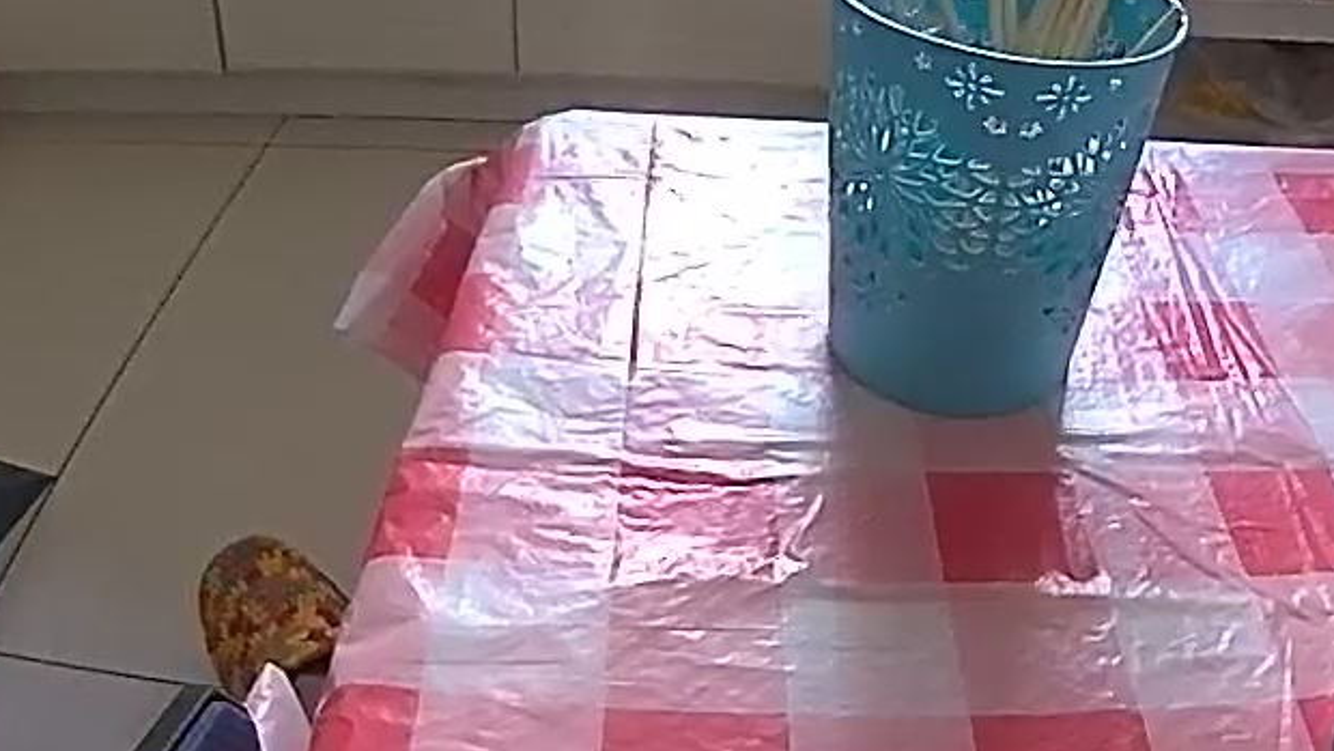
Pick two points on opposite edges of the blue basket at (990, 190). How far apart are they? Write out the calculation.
Physical span ~ 11.1 cm
Edges: (830, 171), (1133, 166)
Apparent span = sqrt((1133 - 830)**2 + (171 - 166)**2) = 303 px
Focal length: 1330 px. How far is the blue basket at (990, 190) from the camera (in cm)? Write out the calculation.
Depth = focal length * physical span / apparent span = 1330 * 11.1 / 303 = 48.7 cm
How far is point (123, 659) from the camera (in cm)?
89.4
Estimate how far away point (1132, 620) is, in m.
0.44
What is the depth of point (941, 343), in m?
0.50
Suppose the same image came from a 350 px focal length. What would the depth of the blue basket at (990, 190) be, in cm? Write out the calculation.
Depth = focal length * physical span / apparent span = 350 * 11.1 / 303 = 12.8 cm
